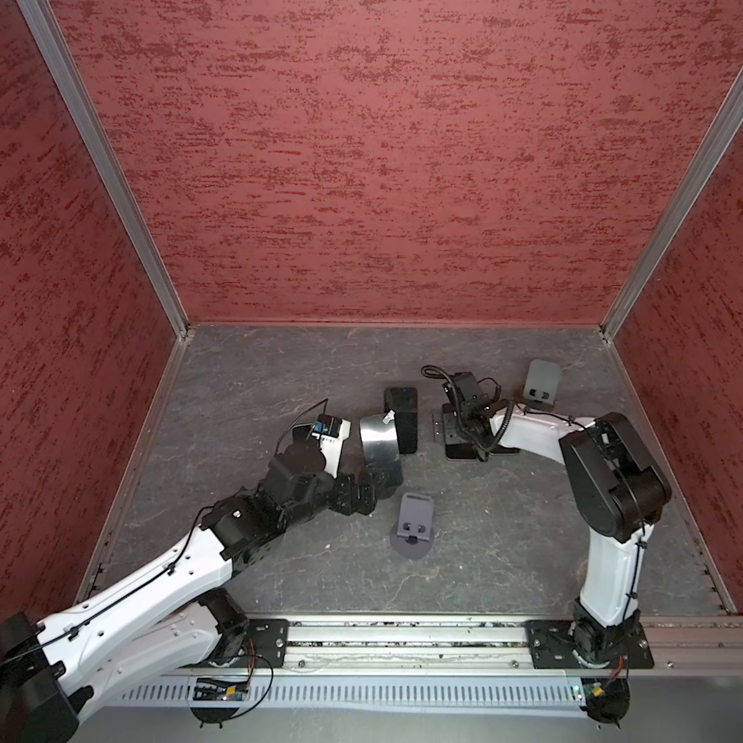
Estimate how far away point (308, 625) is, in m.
0.787
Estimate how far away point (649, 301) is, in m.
1.111
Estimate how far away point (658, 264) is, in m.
1.072
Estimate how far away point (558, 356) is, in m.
1.177
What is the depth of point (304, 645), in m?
0.766
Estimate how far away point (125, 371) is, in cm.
100.6
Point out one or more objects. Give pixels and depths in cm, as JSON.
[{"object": "white slotted cable duct", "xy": [168, 695], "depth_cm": 71.6}, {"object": "black phone on rear stand", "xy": [404, 402], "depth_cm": 94.0}]
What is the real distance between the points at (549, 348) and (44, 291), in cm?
111.5
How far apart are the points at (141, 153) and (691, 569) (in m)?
1.343
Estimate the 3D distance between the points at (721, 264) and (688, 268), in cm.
9.8
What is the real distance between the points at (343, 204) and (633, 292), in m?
0.775
